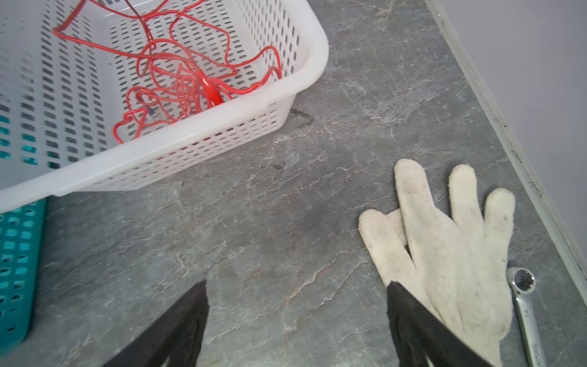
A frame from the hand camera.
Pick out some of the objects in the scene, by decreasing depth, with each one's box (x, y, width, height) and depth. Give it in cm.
- red cable: [52, 0, 230, 144]; 26.3 cm
- metal wrench: [507, 267, 39, 100]; 19.1 cm
- white glove: [359, 159, 156, 208]; 18.8 cm

